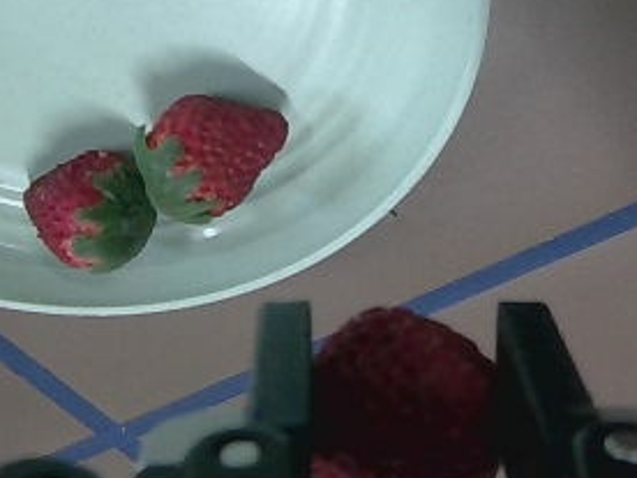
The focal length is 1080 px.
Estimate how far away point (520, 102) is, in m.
0.29
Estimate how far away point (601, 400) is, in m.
0.37
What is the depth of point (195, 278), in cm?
29.8
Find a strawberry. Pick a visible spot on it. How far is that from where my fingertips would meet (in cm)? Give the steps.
Where the fingertips would meet: at (409, 354), depth ≈ 15.9 cm
Strawberry: at (208, 146), depth ≈ 26.4 cm
Ahead = object depth - fingertip depth = 26.4 - 15.9 = 10.5 cm
Right of the fingertips ≈ -4.2 cm
Down from the fingertips ≈ -2.5 cm
Straight-line distance = sqrt(ahead^2 + right^2 + down^2) = sqrt(10.5^2 + (-4.2)^2 + (-2.5)^2) = 11.6 cm
